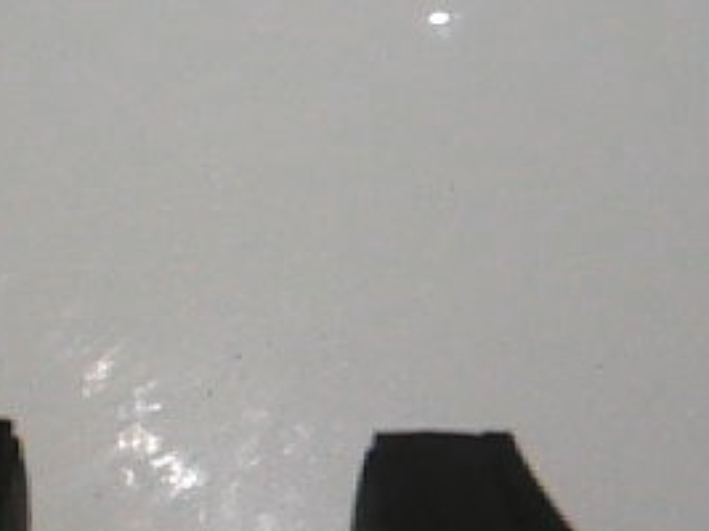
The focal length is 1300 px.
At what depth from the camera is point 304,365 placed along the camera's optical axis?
454 mm

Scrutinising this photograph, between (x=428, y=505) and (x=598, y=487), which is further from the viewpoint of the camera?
(x=598, y=487)

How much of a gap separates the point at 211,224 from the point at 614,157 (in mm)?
160

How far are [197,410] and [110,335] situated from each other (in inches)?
1.90

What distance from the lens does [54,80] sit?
22.33 inches

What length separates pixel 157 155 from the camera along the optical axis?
53.1 cm

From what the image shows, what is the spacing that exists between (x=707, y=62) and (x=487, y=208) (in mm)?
128

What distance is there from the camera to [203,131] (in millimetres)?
541

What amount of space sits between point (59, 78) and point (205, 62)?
6.6 cm

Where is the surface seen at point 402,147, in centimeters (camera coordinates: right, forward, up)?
(1.9, 53.2, 4.8)

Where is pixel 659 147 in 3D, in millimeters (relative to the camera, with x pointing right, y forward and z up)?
(119, 528, 47)

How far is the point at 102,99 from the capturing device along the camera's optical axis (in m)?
0.56

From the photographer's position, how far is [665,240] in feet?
1.62

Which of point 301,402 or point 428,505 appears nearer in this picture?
point 428,505

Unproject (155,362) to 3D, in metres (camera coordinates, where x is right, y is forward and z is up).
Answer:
(-0.070, 0.456, -0.034)

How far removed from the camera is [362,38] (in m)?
0.58

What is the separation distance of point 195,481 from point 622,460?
0.14 m

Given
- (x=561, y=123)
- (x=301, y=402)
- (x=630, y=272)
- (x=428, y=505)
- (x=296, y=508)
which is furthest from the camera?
(x=561, y=123)

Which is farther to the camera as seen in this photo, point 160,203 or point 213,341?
point 160,203

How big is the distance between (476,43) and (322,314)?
169 mm

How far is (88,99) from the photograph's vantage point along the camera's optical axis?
1.831 ft

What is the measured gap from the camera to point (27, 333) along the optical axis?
0.47 metres

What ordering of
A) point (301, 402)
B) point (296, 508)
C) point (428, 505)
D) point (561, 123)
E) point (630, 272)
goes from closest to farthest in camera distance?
1. point (428, 505)
2. point (296, 508)
3. point (301, 402)
4. point (630, 272)
5. point (561, 123)
